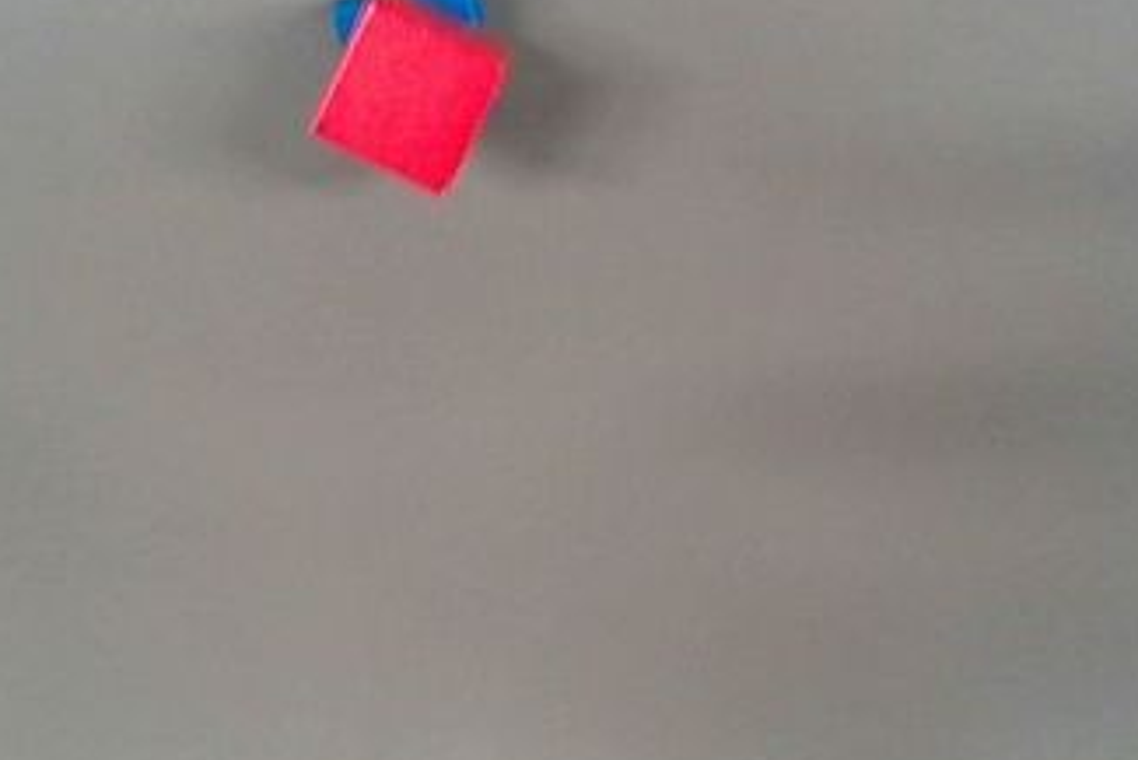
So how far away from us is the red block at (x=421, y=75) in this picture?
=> 0.431 metres.
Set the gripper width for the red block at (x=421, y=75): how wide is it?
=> 0.048 metres.
